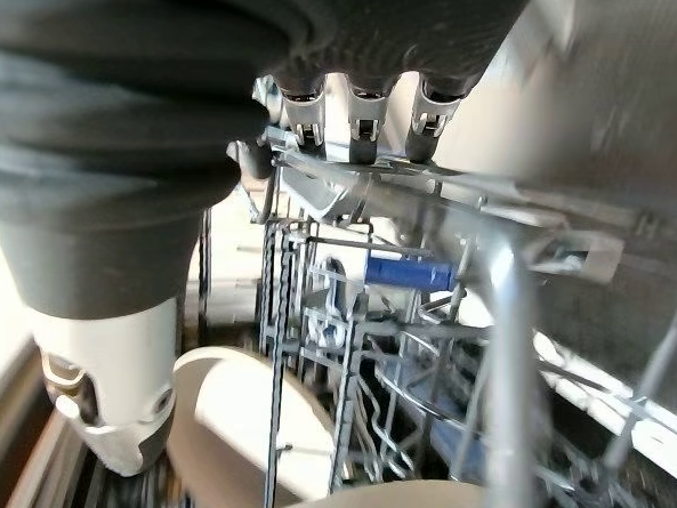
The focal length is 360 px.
the point at (484,232) or the point at (376,47) farther away = The point at (484,232)
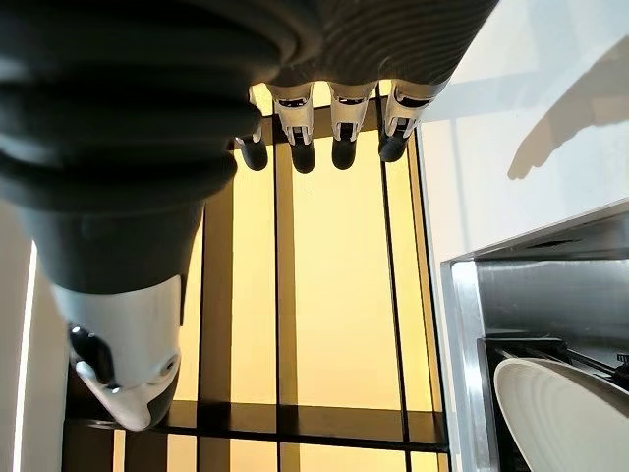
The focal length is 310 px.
the point at (347,71) or the point at (208,141) farther away = The point at (347,71)
